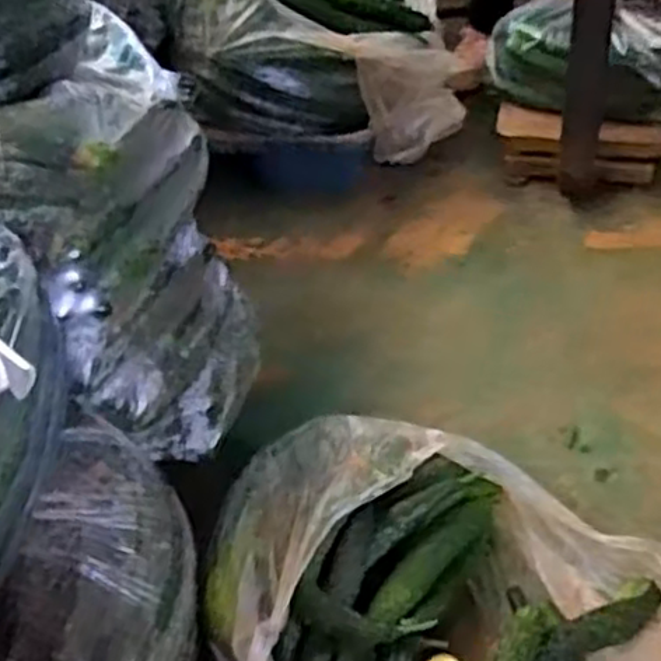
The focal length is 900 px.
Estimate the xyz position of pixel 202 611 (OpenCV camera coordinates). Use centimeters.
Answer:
(-12.1, 26.6, 84.5)

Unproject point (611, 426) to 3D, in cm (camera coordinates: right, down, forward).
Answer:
(36.8, 12.6, 117.3)

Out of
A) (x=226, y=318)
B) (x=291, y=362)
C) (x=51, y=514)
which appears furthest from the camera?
(x=291, y=362)

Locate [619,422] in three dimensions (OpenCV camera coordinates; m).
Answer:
(0.378, 0.120, 1.172)

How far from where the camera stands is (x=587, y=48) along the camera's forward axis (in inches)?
53.45

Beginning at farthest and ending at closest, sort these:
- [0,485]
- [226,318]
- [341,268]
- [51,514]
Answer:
[341,268] → [226,318] → [51,514] → [0,485]

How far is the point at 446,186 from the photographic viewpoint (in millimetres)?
1652

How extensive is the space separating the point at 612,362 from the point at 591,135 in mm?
413

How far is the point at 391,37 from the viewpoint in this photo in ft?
4.92

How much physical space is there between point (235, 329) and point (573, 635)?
1.643ft

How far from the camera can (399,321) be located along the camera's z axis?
143.4 cm

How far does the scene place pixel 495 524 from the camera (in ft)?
3.50

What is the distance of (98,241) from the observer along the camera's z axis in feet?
2.66

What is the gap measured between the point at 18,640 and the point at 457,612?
48.9 cm

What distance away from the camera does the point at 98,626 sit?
690 mm

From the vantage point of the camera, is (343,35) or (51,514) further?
(343,35)

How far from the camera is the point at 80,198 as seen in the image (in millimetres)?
794

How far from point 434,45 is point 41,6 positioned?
0.87 metres

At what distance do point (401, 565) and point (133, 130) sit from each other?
0.51 metres

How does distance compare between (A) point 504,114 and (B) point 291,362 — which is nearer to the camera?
(B) point 291,362

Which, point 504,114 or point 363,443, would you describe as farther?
point 504,114

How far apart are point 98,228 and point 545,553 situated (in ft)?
1.99

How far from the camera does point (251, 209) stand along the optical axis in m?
1.63
